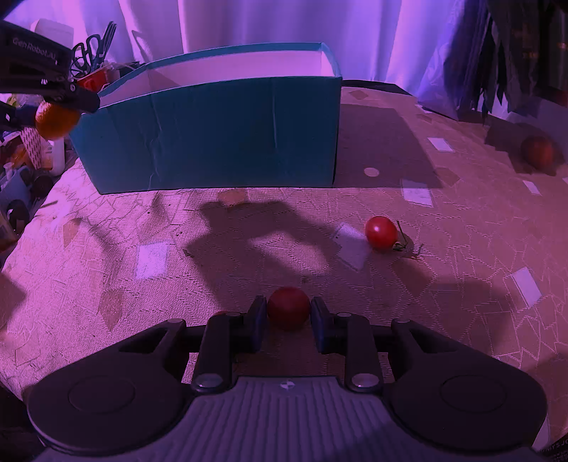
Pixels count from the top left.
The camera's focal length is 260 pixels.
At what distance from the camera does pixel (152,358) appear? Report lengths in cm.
Maybe 6.2 cm.
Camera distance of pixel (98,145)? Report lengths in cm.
About 21.3 cm from the camera.
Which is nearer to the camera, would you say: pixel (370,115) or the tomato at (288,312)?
The closer one is the tomato at (288,312).
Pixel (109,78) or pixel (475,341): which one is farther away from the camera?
The more distant is pixel (109,78).
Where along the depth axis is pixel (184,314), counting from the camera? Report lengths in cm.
It's roughly 17.5 cm from the lens.
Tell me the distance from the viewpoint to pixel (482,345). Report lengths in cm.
14.7 cm or so.
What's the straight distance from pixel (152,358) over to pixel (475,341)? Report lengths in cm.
20.4 cm or so.
